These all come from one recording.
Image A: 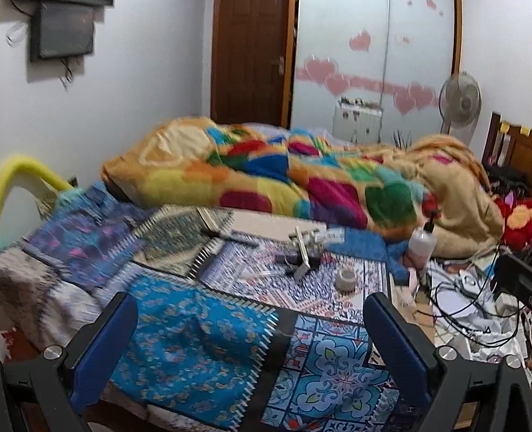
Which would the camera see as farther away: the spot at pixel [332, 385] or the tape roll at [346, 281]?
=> the tape roll at [346, 281]
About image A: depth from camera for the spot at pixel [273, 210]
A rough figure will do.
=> 700 mm
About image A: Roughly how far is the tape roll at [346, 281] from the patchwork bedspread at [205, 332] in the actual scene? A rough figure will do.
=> 240 mm
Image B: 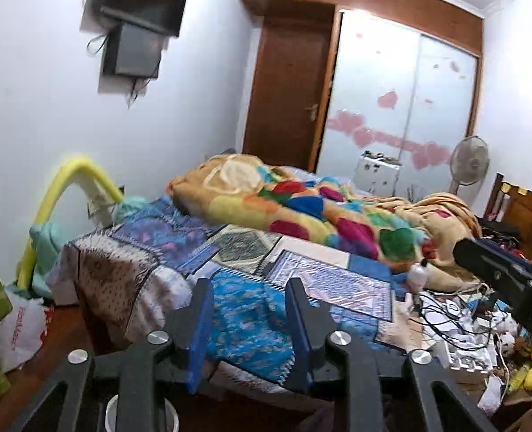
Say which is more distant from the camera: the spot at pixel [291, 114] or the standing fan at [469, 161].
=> the spot at pixel [291, 114]
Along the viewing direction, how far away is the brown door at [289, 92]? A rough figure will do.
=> 2951 mm
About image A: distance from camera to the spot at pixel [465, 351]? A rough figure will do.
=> 363 mm
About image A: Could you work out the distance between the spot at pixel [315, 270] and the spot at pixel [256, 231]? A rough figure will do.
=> 160 mm
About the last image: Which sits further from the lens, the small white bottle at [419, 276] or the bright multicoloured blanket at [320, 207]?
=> the bright multicoloured blanket
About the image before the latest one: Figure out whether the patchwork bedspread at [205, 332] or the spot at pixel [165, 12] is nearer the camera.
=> the patchwork bedspread at [205, 332]
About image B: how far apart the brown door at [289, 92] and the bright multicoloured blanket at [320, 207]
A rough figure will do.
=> 2412 mm
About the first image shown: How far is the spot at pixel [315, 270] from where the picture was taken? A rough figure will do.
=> 489 mm
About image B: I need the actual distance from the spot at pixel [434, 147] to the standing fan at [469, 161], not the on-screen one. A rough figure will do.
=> 574 mm
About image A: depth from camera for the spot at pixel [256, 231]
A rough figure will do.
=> 585 mm
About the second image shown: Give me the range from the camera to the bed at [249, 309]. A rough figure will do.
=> 563 mm
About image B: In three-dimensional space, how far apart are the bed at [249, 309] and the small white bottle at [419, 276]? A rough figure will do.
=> 569 mm
